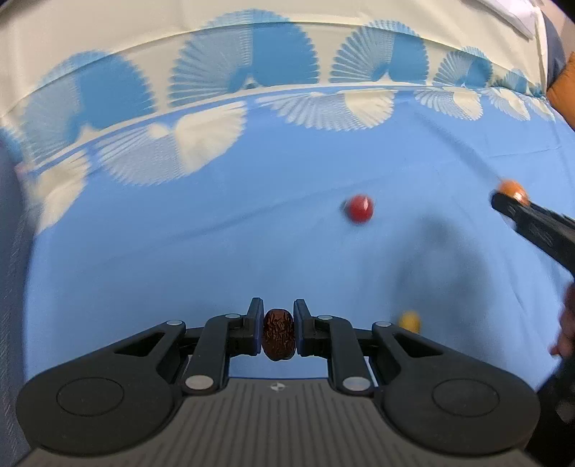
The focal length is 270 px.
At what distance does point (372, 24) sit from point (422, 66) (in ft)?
0.587

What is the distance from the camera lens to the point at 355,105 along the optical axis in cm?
43.0

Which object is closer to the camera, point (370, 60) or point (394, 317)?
point (394, 317)

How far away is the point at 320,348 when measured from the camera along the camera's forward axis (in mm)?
94

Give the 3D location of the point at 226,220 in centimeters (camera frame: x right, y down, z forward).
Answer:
(-6.4, -2.3, 31.6)

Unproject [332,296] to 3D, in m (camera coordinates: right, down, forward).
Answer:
(0.054, 0.058, 0.265)

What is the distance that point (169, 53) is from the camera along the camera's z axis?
0.321 m

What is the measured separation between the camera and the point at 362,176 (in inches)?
13.61

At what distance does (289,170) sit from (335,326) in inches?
11.29

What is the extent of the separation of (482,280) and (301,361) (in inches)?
9.50

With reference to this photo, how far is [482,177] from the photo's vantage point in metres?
0.343

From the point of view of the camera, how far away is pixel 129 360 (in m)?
0.063

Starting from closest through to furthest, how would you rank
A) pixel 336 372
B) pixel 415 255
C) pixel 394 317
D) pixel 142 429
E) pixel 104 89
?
pixel 142 429 → pixel 336 372 → pixel 394 317 → pixel 415 255 → pixel 104 89

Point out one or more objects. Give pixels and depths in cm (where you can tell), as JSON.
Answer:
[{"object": "small yellow fruit", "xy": [410, 320], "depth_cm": 22.9}, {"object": "orange", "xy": [510, 187]}, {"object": "wrinkled dark brown date", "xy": [279, 336], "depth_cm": 12.1}, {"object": "small red fruit", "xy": [359, 208], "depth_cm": 30.0}, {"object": "blue cloth", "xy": [180, 252], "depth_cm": 29.6}]

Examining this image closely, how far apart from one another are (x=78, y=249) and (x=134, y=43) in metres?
0.325

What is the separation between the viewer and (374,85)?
1.526 ft

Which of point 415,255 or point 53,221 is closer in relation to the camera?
point 415,255

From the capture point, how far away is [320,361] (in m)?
0.229
